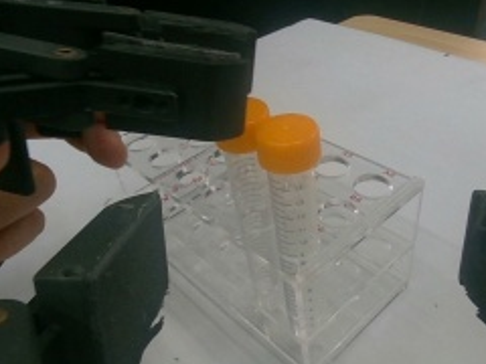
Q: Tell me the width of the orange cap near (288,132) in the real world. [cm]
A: 1.9 centimeters
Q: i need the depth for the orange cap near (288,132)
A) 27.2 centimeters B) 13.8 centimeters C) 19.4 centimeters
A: B
